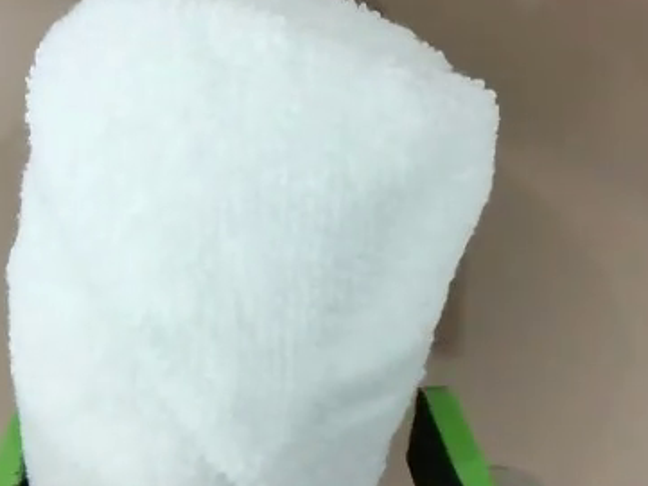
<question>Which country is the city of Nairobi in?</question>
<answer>Nairobi is in Kenya.</answer>
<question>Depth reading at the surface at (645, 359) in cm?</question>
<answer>15.6cm</answer>
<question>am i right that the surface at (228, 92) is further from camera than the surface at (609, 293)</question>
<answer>No</answer>
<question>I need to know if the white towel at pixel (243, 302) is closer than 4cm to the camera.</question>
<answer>No</answer>
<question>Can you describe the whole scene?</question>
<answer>A white, fuzzy cloth fills much of the view, in front of a plain brownish surface. Green and black gripper parts show at the lower edge on either side of the cloth.</answer>
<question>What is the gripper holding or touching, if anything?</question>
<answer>It seems to be a white towel</answer>
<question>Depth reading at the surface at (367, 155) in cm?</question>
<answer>8.5cm</answer>
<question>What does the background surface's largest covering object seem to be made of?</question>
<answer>Soft terry-like fabric</answer>
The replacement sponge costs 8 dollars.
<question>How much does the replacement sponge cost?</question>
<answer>The replacement sponge costs 8 dollars.</answer>
